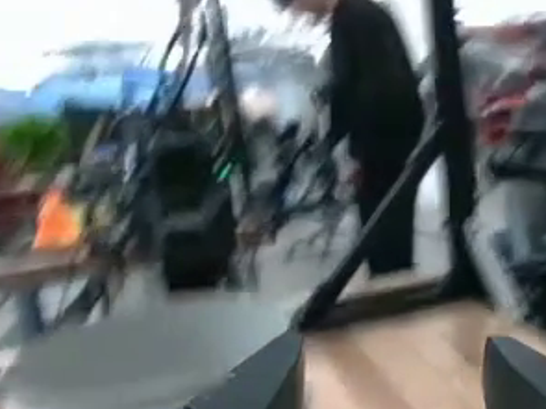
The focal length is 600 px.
**Question:** So how far away from us is the surface at (100,34) in this picture in inches?
**Answer:** 197.5

**Question:** I want to know how far the surface at (176,150) is from the camera. (in inches)
**Answer:** 23.6

**Question:** Guess how far the surface at (136,34) is from the lens. (in inches)
**Answer:** 198.1

**Question:** From this vantage point, how far off is the surface at (184,143) in inches?
**Answer:** 23.2

**Question:** Compute the depth of the surface at (139,47) in camera coordinates. (in inches)
**Answer:** 198.6

**Question:** What is the depth value of the surface at (119,376) in inches?
**Answer:** 15.5

**Question:** Range to the surface at (419,337) in inches?
**Answer:** 27.6

**Question:** How much distance lies between the surface at (139,47) and the surface at (184,143), point to point in inches?
**Answer:** 185.2

